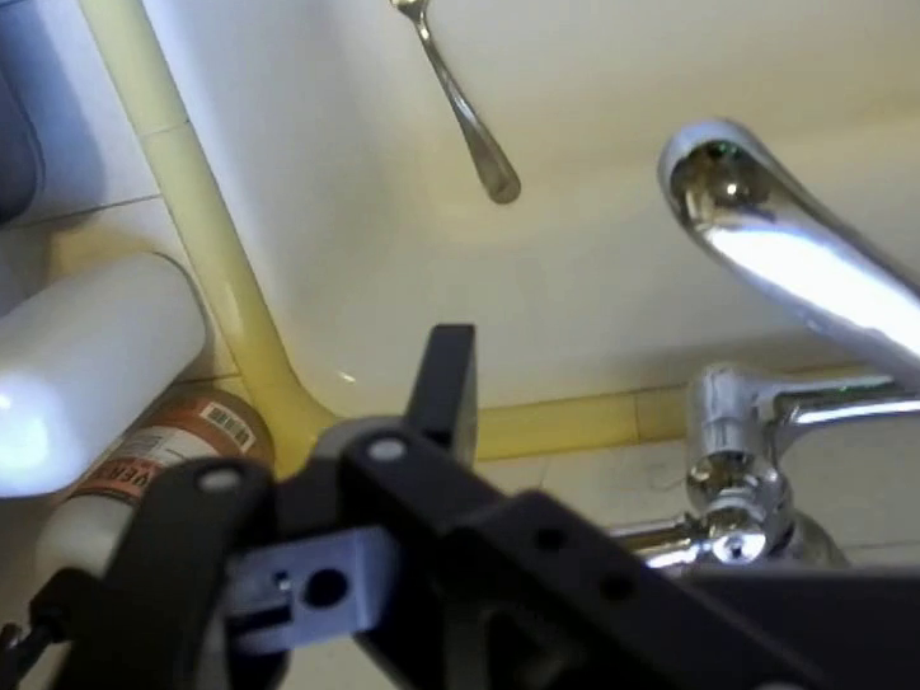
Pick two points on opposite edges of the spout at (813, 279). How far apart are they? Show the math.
True size ≈ 2.4 cm
Edges: (790, 307), (854, 231)
Apparent size = sqrt((854 - 790)^2 + (307 - 231)^2) = 99 px
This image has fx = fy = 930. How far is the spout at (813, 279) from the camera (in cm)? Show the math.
Depth = focal length * true size / apparent size = 930 * 2.4 / 99 = 22.5 cm
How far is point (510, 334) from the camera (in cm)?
55.1
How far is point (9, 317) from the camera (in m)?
0.433
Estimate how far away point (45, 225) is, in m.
0.503
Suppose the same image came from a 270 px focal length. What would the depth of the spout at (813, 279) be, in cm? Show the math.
Depth = focal length * true size / apparent size = 270 * 2.4 / 99 = 6.5 cm
